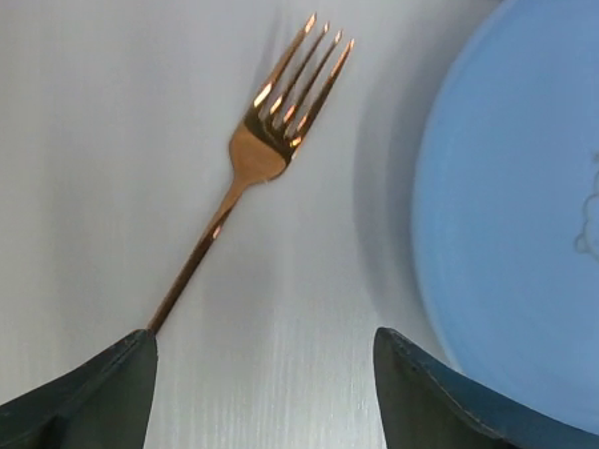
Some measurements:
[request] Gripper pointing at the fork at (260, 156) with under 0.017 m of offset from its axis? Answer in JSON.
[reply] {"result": true}
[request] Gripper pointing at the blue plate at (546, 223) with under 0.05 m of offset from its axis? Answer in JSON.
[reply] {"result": false}
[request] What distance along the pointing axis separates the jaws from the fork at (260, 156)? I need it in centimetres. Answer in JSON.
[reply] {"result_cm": 7.8}
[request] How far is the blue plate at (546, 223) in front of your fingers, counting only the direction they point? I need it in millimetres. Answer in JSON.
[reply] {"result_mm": 66}
